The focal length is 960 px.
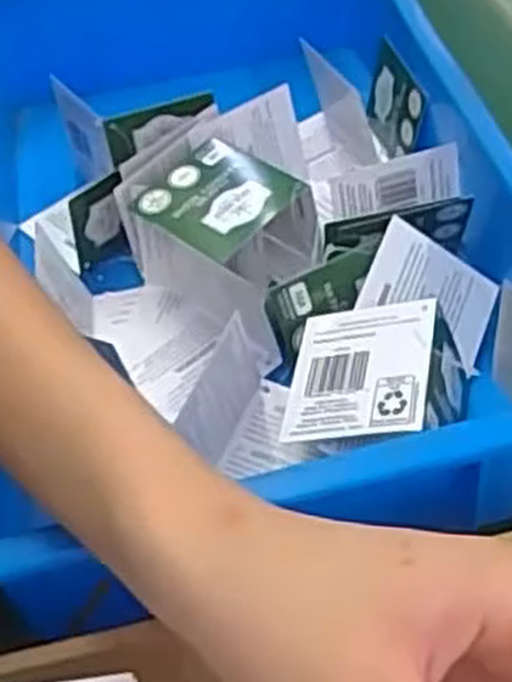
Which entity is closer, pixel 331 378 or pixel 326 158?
pixel 331 378

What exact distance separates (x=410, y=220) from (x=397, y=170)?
35 mm

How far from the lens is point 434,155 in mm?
477

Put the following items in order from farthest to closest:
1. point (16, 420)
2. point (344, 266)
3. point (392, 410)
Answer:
1. point (344, 266)
2. point (392, 410)
3. point (16, 420)

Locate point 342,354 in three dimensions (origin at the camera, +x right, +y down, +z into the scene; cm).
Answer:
(3.8, 0.5, 42.8)

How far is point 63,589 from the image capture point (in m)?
0.38

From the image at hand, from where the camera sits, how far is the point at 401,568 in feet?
0.83

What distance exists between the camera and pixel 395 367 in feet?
1.34

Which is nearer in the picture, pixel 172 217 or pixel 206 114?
pixel 172 217

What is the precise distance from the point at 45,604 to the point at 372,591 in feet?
0.57

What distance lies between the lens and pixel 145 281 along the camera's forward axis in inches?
20.99

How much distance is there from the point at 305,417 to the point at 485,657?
0.17m

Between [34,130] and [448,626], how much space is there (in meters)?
0.48

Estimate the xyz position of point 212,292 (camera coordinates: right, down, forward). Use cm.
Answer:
(-2.3, -2.6, 50.9)

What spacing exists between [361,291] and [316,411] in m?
0.07

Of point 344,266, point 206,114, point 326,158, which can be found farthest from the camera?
point 326,158

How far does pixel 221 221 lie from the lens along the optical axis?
46.9 cm

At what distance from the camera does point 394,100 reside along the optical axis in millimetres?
560

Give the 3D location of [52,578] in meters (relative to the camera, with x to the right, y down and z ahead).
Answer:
(-0.075, 0.088, 0.380)

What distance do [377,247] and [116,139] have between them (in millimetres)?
167

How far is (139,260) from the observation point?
53.2cm

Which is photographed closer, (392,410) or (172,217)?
(392,410)

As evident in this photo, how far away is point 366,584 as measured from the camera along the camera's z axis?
9.94 inches
